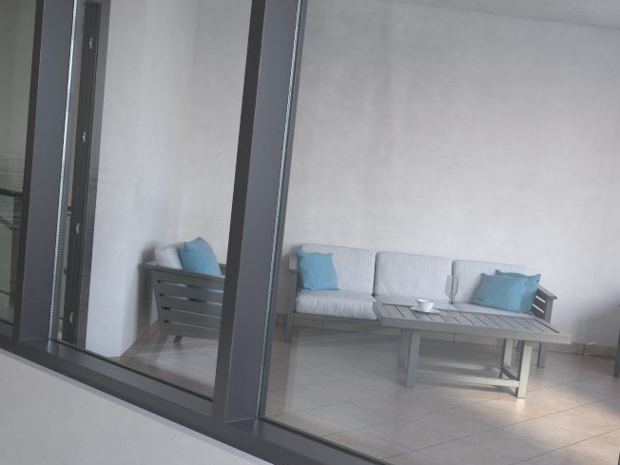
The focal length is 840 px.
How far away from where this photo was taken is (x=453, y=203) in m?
2.10

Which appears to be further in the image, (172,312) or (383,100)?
(172,312)

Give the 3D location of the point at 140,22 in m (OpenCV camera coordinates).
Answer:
(-0.60, -0.74, 3.04)

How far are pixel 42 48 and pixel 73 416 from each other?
139 centimetres

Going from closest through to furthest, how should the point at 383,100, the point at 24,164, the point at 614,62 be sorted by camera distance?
the point at 614,62, the point at 383,100, the point at 24,164

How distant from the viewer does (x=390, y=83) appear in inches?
88.6

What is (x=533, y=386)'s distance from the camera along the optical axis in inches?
75.5

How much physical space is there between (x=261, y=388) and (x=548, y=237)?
1045mm

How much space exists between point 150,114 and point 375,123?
3.34 ft

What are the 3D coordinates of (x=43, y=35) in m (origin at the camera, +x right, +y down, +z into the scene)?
(-1.01, -0.74, 3.26)

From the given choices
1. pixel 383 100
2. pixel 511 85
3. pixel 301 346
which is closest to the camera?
pixel 511 85

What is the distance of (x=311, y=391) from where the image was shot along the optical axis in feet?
7.87

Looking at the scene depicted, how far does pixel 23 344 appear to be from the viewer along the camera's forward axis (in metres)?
3.29

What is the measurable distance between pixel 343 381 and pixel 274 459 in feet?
0.95

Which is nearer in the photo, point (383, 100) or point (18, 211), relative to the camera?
point (383, 100)

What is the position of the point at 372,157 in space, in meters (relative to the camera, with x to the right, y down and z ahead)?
(0.17, -0.20, 2.28)

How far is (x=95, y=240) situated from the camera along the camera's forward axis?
126 inches

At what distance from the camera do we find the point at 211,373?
271 centimetres

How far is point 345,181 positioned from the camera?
234 centimetres

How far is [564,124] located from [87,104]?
1981 mm

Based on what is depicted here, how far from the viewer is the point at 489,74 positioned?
2.04 metres

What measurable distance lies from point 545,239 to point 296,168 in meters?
0.83

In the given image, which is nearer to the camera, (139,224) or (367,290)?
(367,290)
